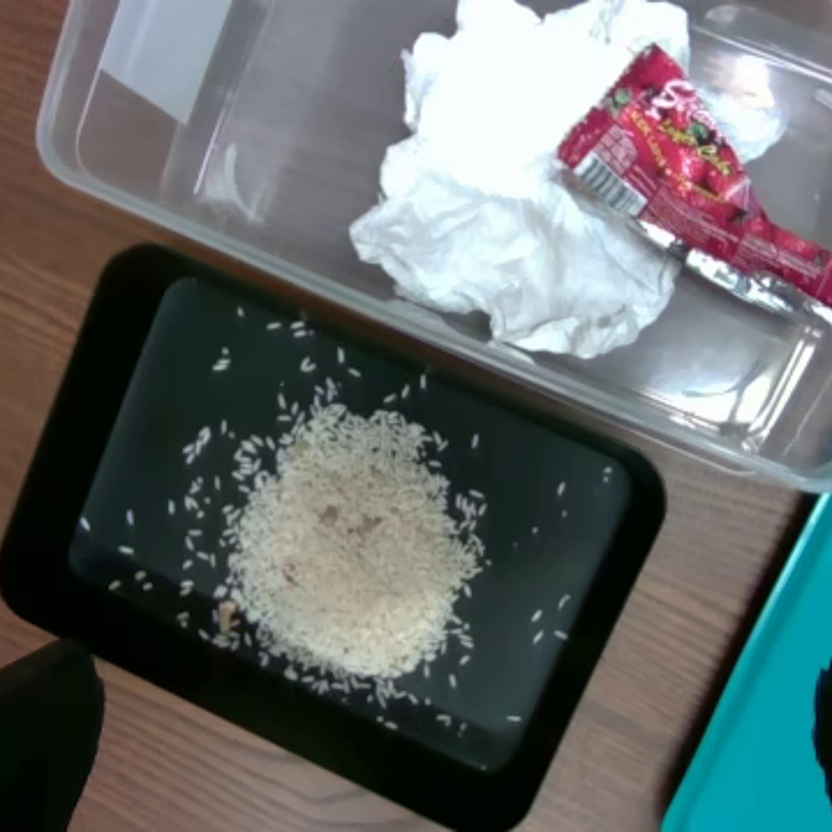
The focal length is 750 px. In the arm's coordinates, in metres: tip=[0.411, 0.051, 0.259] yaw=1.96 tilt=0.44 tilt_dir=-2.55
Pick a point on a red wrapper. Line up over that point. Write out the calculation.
Red wrapper: at (648, 151)
Spot straight below the gripper: (514, 477)
Error right in the image ~ 0.055 m
Error up in the image ~ 0.140 m
Image right, in the arm's axes = (cos(yaw), sin(yaw)) = (cos(1.96), sin(1.96)) = (-0.379, 0.925)
Image up, in the arm's axes = (-sin(yaw), cos(yaw)) = (-0.925, -0.379)
Move = error right * image right + error up * image up = 0.055 * (-0.379, 0.925) + 0.140 * (-0.925, -0.379) = (-0.150, -0.002) m
Goal = tip + move = (0.411, 0.051) + (-0.150, -0.002) = (0.261, 0.049) m
Distance to move = sqrt((-0.150)**2 + (-0.002)**2) = 0.150 m
Lined up before moving (within 0.02 m)? 0.150 >= 0.02, so no
